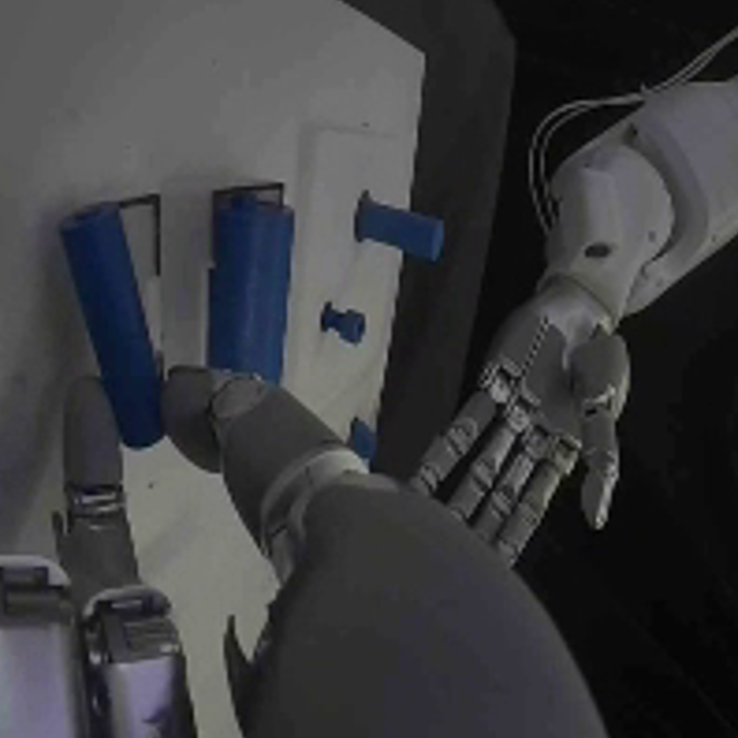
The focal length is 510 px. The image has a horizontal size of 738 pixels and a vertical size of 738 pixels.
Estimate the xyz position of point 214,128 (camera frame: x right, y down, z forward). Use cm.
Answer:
(-5.2, -7.2, 17.5)

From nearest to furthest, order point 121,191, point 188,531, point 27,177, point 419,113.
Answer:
point 27,177, point 121,191, point 188,531, point 419,113

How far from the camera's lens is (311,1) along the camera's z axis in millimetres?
219

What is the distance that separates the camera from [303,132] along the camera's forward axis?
23.0cm

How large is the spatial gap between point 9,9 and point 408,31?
0.28 metres

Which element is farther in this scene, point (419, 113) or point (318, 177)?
point (419, 113)

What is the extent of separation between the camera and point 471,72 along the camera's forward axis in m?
0.50

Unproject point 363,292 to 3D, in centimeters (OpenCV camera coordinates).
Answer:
(-0.3, -4.0, 33.4)

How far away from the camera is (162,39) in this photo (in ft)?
0.47

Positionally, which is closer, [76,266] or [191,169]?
[76,266]

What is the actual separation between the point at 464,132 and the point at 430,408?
0.26m

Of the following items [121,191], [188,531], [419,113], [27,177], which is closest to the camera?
[27,177]

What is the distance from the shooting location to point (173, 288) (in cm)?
17.1

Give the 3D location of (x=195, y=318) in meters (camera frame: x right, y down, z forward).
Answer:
(-0.065, -0.017, 0.186)

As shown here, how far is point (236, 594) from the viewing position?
10.18 inches

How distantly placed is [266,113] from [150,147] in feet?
0.21

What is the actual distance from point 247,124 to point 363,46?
115 mm

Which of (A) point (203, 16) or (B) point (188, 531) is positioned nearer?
(A) point (203, 16)

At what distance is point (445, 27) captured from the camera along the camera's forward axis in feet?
1.32

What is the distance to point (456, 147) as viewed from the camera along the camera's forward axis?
0.49 m

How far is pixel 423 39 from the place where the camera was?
361 mm

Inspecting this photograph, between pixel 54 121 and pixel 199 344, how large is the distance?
0.09m

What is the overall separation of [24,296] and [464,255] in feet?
1.81
